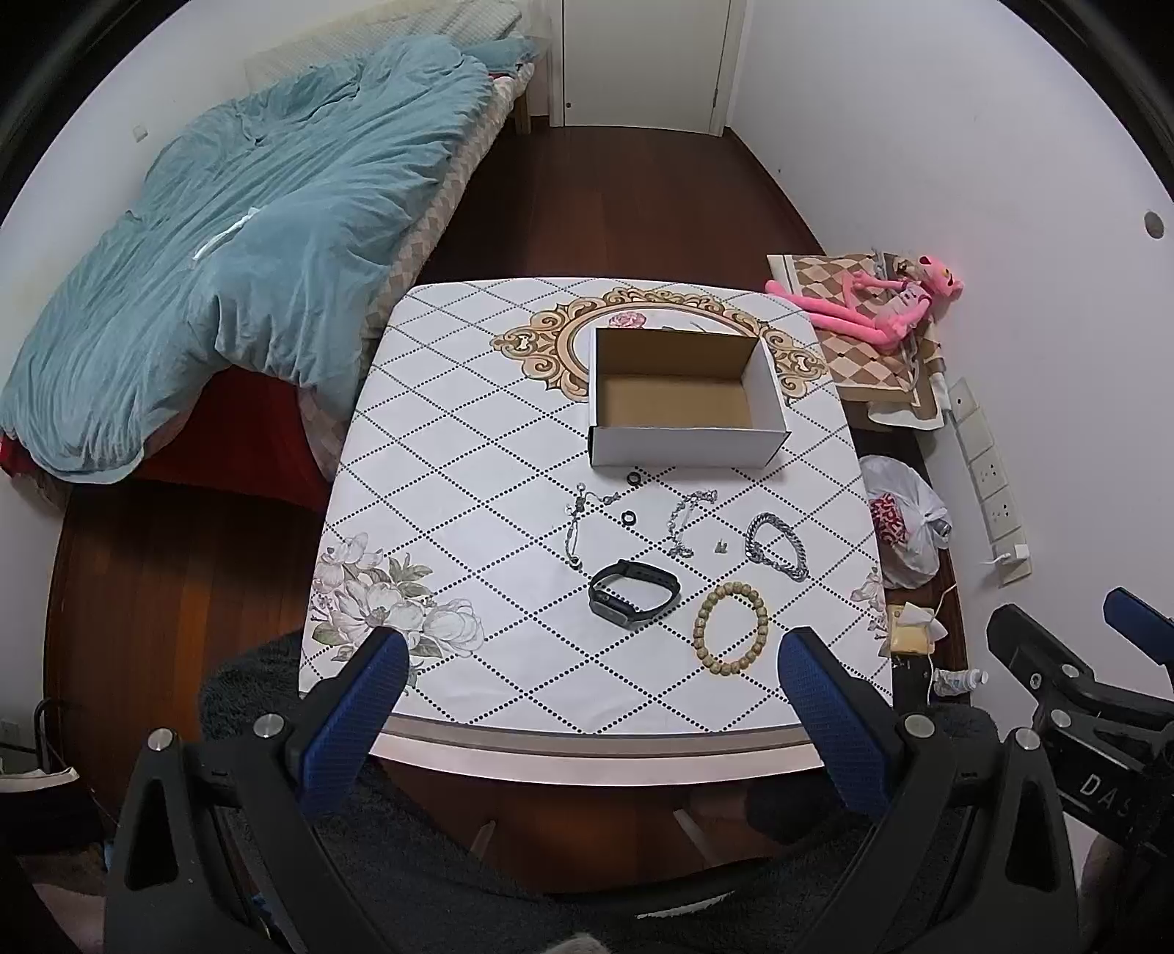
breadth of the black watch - 7.1 centimeters
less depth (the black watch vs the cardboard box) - the black watch
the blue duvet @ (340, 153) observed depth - 55.1 centimeters
